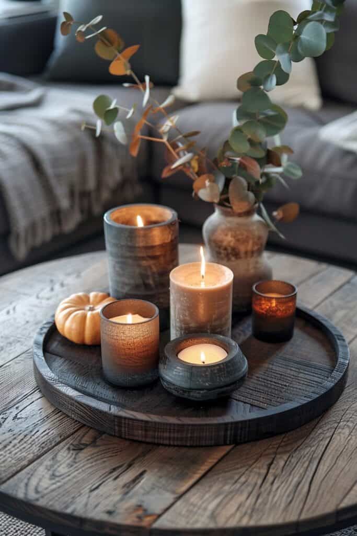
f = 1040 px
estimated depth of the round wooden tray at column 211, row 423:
3.9 ft
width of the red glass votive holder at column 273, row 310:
0.2 ft
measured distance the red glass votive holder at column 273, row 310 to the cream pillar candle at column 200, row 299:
0.4 ft
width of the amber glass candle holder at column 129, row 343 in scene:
0.2 ft
